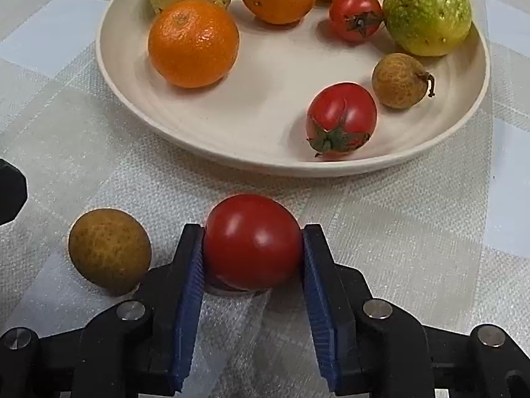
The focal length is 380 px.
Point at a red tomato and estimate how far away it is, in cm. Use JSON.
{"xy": [253, 241], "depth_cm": 10.5}
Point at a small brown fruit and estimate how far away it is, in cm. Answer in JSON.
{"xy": [399, 80], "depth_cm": 15.0}
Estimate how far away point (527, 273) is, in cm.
11.7
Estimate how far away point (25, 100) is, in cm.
18.0
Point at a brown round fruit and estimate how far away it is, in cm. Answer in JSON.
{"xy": [109, 251], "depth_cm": 10.4}
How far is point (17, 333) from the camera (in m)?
0.066
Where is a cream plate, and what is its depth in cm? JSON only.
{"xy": [400, 138], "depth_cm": 15.2}
